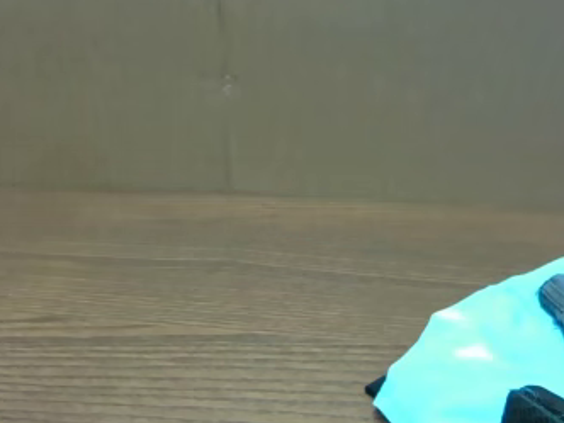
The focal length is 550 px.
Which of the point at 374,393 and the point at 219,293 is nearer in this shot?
the point at 374,393

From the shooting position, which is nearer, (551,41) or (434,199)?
(551,41)

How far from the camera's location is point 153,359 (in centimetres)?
38.5

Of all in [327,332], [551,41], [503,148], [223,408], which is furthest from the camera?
[503,148]

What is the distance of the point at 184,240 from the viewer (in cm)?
54.5

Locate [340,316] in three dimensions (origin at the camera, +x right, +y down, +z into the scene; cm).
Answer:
(4.5, 8.2, 43.5)

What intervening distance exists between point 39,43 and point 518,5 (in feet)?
1.601

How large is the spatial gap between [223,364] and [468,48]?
0.388 metres

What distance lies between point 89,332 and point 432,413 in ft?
0.817

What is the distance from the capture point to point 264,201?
0.633m

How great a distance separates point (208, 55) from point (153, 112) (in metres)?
0.091

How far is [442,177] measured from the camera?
0.617 meters

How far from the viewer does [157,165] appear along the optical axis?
63.6 centimetres

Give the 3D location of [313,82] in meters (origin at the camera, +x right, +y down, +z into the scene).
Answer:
(0.032, -0.135, 0.580)

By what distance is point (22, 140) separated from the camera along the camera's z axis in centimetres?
63.3

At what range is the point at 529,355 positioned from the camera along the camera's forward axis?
0.371 metres

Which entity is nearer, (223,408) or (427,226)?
(223,408)

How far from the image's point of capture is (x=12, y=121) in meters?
0.624

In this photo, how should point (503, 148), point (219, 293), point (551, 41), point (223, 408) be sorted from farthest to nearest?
point (503, 148) → point (551, 41) → point (219, 293) → point (223, 408)

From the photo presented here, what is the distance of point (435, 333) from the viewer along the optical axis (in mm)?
409

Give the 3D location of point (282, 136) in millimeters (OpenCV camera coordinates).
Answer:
(0, -82, 610)

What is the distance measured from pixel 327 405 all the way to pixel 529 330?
0.516 ft

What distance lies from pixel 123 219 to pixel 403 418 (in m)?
0.367
